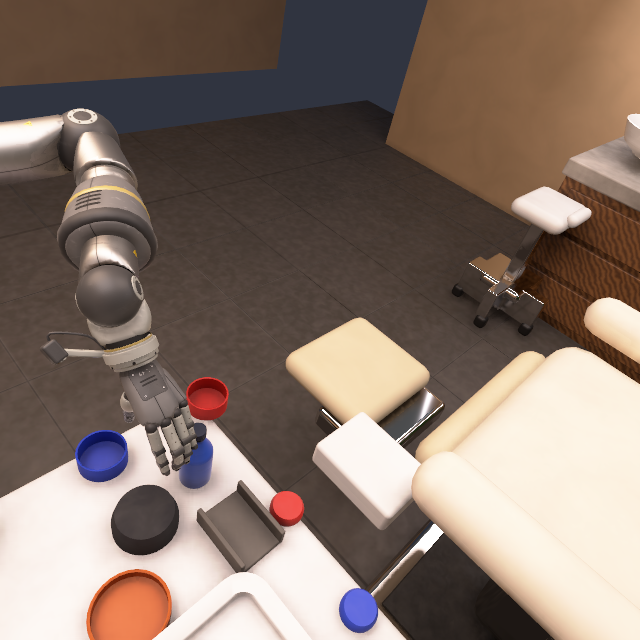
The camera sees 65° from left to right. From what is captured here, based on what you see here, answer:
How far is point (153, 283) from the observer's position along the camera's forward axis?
232.0 centimetres

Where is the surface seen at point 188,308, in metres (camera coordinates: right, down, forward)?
(-0.594, -0.052, 2.244)

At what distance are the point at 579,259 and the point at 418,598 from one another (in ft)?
5.94

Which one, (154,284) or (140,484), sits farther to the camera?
(154,284)

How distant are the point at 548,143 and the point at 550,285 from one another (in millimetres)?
1237

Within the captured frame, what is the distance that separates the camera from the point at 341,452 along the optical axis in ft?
3.07

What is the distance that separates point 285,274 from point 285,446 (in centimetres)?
103.5

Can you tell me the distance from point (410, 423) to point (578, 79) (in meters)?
2.72

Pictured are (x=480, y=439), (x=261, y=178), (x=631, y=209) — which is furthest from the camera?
(x=261, y=178)

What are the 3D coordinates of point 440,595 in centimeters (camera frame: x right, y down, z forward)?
(35.7, 81.6, 147.2)

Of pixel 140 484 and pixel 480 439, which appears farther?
pixel 480 439

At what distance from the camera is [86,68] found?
12.638 ft

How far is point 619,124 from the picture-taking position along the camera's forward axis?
2.98 meters

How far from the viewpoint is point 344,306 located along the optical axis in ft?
8.13

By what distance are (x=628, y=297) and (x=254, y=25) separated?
4.07 m

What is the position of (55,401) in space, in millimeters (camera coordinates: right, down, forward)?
(-936, 288, 1759)

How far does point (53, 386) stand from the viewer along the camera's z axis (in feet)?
5.91

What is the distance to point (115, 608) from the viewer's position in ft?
2.16

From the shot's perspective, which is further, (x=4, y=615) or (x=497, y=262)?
(x=497, y=262)

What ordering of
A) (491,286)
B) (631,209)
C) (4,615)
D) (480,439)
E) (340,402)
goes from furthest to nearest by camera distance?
(491,286) → (631,209) → (340,402) → (480,439) → (4,615)

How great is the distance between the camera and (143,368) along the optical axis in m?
0.61

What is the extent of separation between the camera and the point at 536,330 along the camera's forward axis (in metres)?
2.66

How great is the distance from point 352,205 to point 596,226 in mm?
1464
